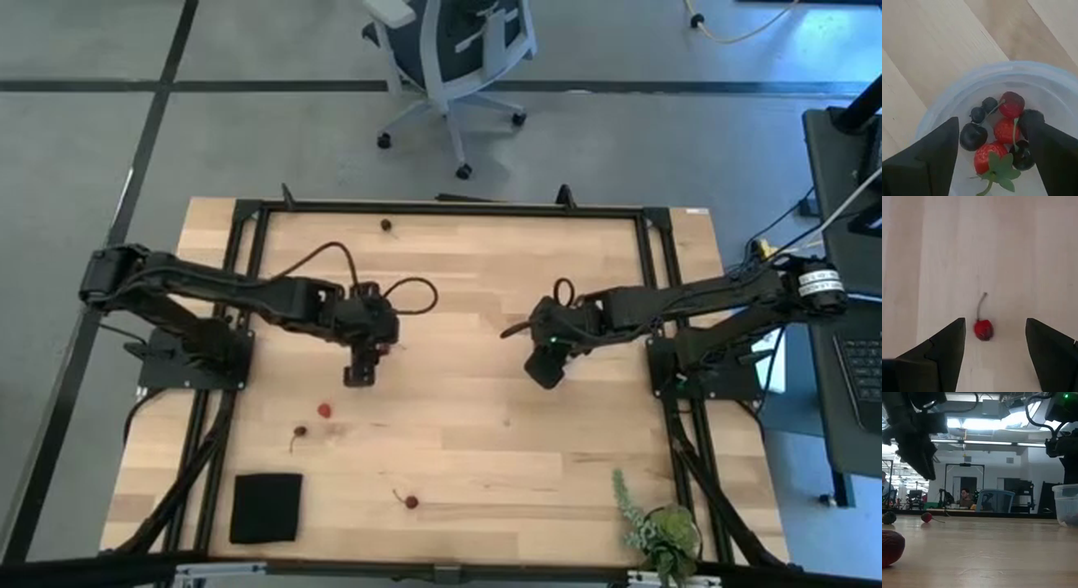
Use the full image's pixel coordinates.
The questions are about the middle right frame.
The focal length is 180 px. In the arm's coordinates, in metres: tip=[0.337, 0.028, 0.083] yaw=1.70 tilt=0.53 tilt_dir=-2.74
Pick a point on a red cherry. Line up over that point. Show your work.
Red cherry: pixel (983, 329)
Where the gripper would land: (1003, 325)
Offset right in the picture ≈ -0.020 m
Offset up in the picture ≈ -0.004 m
Picture right, in the arm's axes = (cos(yaw), sin(yaw)) = (cos(1.70), sin(1.70)) = (-0.129, 0.992)
Picture up, in the arm's axes = (-sin(yaw), cos(yaw)) = (-0.992, -0.129)
Move = offset right · picture right + offset up · picture up = -0.020 · (-0.129, 0.992) + (-0.004) · (-0.992, -0.129) = (0.007, -0.019) m
Target = tip + move = (0.337, 0.028) + (0.007, -0.019) = (0.344, 0.009) m
Length of the move = √(0.007² + (-0.019)²) = 0.02025 m
Lined up before the move (within 0.02 m)? 0.02025 ≥ 0.02, so no
